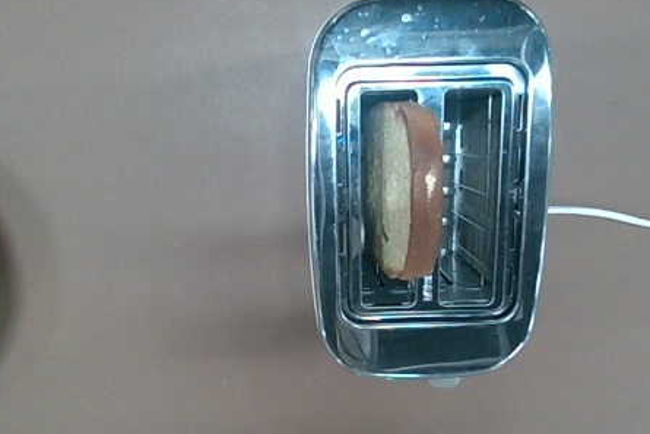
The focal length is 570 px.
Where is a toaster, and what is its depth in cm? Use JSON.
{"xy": [465, 54], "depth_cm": 33.7}
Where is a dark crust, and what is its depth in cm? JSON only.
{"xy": [422, 127], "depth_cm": 30.7}
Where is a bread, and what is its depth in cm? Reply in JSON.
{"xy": [403, 152], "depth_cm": 31.7}
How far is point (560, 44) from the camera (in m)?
0.51
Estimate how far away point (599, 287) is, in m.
0.56
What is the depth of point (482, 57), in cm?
33.8
